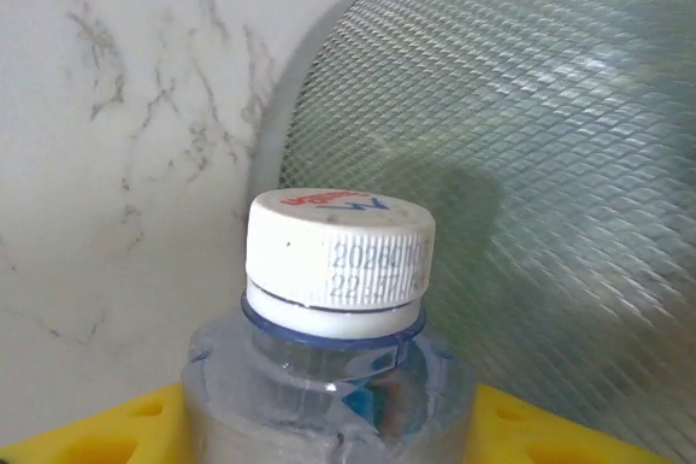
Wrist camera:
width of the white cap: 0.031 m
